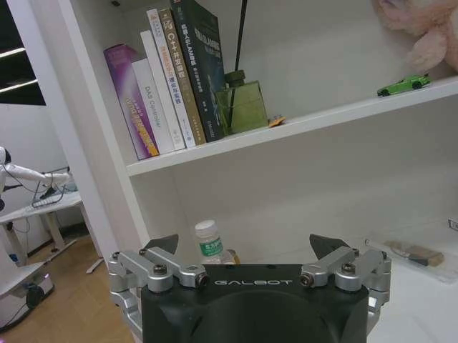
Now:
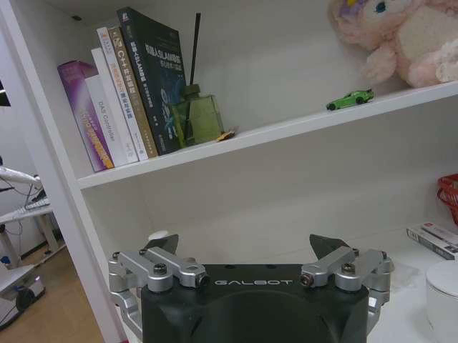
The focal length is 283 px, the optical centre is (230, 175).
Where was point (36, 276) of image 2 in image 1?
[45, 274]
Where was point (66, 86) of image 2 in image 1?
[112, 70]
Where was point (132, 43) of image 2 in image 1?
[182, 25]
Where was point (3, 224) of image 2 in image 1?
[11, 222]
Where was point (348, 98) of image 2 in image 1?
[403, 84]
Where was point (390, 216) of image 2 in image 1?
[429, 207]
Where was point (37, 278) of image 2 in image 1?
[46, 275]
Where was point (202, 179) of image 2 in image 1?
[237, 169]
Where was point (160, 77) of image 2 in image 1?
[206, 62]
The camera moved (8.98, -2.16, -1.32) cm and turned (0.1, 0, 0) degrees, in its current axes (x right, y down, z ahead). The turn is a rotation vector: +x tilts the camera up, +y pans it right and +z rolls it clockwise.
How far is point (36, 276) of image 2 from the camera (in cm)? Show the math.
Same point in image 1: (45, 274)
Lens distortion: small
Without the rotation = (45, 274) rotated by (-0.1, 0, 0) degrees = (45, 275)
Shift in x = 45 - 36 = 9 px, too small to triangulate
Depth by eye ≈ 250.3 cm
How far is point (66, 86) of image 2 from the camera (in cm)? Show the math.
Same point in image 1: (112, 70)
Lens distortion: small
Without the rotation = (112, 70) rotated by (-0.1, 0, 0) degrees = (112, 71)
Shift in x = 112 - 66 = 46 px
Pixels from centre = 112 - 230 = -118 px
Depth = (focal length × move right - pixels from centre × move ahead) / shift = (283 × 8.98 - (-118) × (-1.32)) / 46 = (2541.34 - 155.76) / 46 = 2385.58 / 46 = 51.9 cm
